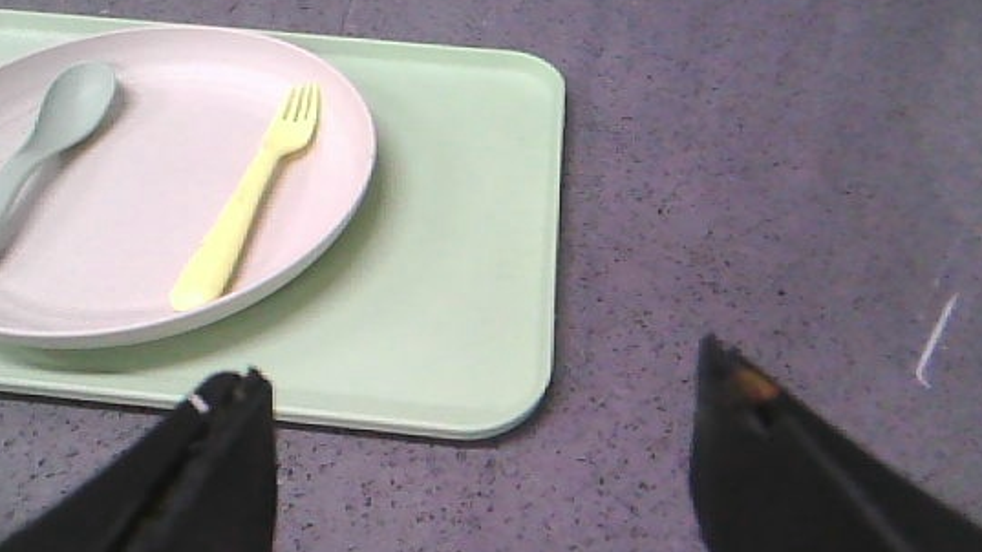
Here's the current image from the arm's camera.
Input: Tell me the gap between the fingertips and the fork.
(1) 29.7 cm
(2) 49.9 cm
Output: 1
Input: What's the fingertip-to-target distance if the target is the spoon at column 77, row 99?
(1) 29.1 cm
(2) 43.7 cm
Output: 2
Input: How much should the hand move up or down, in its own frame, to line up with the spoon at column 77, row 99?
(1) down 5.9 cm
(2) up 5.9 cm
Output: 1
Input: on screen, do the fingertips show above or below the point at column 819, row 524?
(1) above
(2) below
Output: 1
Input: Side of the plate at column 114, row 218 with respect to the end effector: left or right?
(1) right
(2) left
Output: 2
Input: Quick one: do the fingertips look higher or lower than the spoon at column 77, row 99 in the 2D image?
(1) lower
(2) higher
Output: 1
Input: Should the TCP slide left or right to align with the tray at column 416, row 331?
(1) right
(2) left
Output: 2
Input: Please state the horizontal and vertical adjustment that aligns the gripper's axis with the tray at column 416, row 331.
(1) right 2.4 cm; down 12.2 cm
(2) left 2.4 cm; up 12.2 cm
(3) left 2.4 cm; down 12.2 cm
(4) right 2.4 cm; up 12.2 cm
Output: 3
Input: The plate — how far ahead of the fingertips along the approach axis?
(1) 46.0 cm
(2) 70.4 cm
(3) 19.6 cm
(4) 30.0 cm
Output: 4
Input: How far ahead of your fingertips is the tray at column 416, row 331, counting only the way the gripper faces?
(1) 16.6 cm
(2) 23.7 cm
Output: 2
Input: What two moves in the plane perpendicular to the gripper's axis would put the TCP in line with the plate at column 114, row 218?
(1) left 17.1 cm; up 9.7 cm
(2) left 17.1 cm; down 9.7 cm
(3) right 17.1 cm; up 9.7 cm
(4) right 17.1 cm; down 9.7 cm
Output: 2
